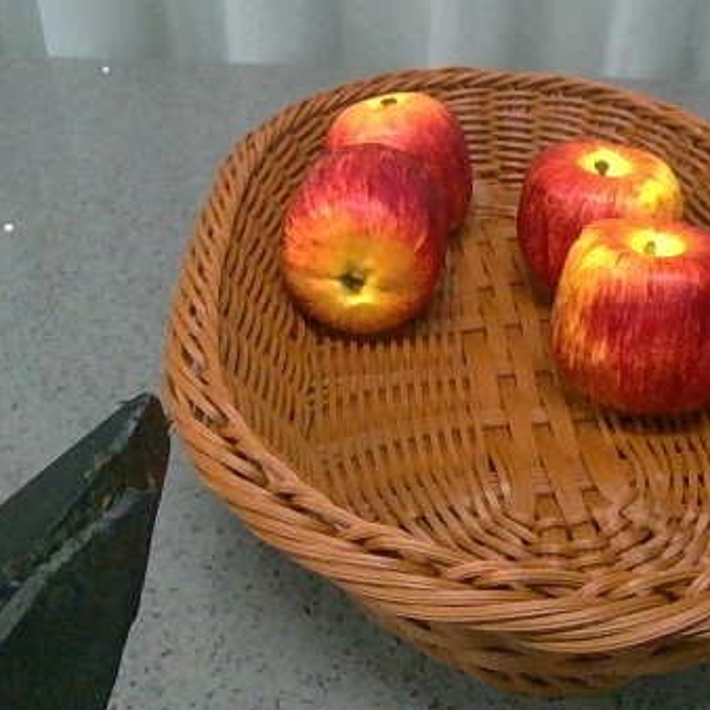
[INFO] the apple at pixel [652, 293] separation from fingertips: 18 centimeters.
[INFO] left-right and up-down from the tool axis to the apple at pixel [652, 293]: Right: 6 centimeters; down: 8 centimeters.
